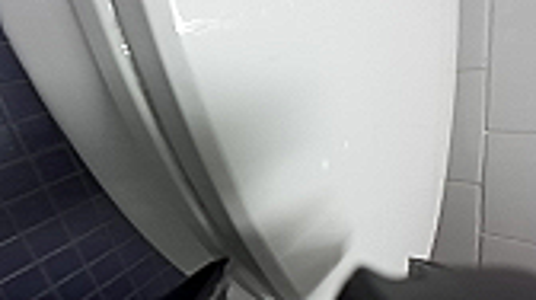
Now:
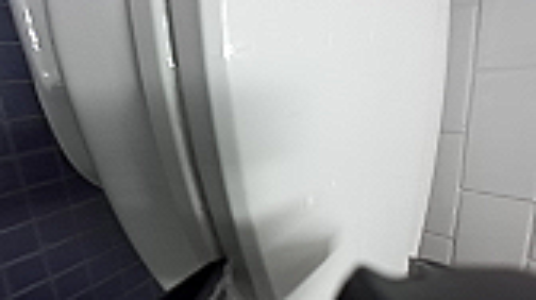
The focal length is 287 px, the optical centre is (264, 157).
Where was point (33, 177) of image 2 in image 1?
[50, 174]
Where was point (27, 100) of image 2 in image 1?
[28, 100]
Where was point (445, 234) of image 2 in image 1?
[471, 180]
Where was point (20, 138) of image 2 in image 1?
[30, 139]
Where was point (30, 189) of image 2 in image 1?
[49, 187]
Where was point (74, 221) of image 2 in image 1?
[98, 212]
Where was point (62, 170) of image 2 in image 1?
[76, 164]
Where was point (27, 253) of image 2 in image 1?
[59, 246]
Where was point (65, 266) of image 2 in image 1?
[97, 254]
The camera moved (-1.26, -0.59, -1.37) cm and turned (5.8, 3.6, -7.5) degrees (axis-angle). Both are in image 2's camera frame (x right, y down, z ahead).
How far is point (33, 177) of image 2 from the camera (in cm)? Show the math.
Same point in image 1: (50, 174)
Lens distortion: small
Corrected for the turn = (50, 174) rotated by (-5.8, -3.6, 7.5) degrees = (17, 174)
Shift in x = 17 - 33 = -16 px
Pixels from centre = 17 - 264 = -247 px
Depth = (focal length * move right - pixels from centre * move ahead) / shift = (287 * (-1.26) - (-247) * (-1.37)) / (-16) = (-361.62 - 338.39) / (-16) = -700.01 / (-16) = 43.8 cm
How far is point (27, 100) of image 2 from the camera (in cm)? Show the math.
Same point in image 1: (28, 100)
Lens distortion: small
Corrected for the turn = (28, 100) rotated by (-5.8, -3.6, 7.5) degrees = (10, 95)
Shift in x = 10 - 27 = -17 px
Pixels from centre = 10 - 264 = -254 px
Depth = (focal length * move right - pixels from centre * move ahead) / shift = (287 * (-1.26) - (-254) * (-1.37)) / (-17) = (-361.62 - 347.98) / (-17) = -709.6 / (-17) = 41.7 cm
